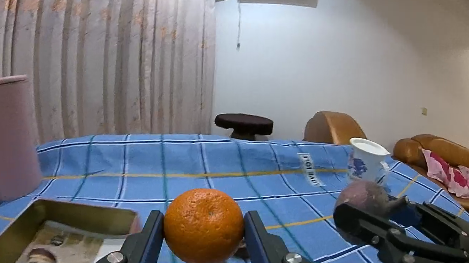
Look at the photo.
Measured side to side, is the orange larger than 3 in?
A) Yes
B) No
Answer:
B
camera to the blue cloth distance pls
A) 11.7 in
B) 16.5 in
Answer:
B
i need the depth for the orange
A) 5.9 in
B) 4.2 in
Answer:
B
